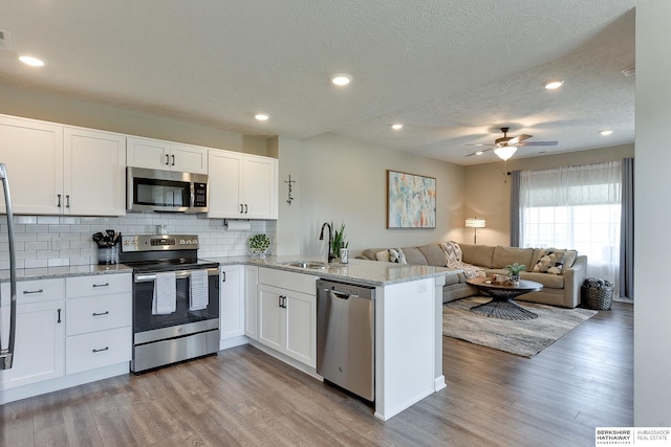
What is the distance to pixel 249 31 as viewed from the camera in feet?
6.89

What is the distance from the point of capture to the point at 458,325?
4.41 metres

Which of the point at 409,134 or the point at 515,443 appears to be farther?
the point at 409,134

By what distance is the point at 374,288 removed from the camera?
7.86 feet

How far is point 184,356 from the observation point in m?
3.29

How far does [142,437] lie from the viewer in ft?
7.02

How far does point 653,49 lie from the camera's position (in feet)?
5.99

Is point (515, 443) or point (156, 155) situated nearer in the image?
point (515, 443)

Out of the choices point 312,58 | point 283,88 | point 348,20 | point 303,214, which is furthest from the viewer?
point 303,214

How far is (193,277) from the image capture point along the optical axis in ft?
10.8

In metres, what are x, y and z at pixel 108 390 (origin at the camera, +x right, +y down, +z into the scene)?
(-1.75, 1.30, 2.75)

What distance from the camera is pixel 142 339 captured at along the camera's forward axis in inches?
121

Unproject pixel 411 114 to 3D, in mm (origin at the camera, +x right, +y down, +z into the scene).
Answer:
(932, -1338, 4375)

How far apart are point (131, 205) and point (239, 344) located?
176cm

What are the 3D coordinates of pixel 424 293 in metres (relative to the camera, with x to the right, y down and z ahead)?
(0.66, 0.52, 2.64)

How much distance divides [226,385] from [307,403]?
0.72 m

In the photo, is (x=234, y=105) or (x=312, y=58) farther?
(x=234, y=105)

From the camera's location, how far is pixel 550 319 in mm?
4711

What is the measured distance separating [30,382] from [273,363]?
179 centimetres

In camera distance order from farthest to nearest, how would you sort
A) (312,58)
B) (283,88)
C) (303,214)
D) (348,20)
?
(303,214) > (283,88) > (312,58) > (348,20)

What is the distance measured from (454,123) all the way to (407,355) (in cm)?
333

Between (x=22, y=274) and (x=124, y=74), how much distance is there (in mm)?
1667

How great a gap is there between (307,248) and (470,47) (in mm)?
3379
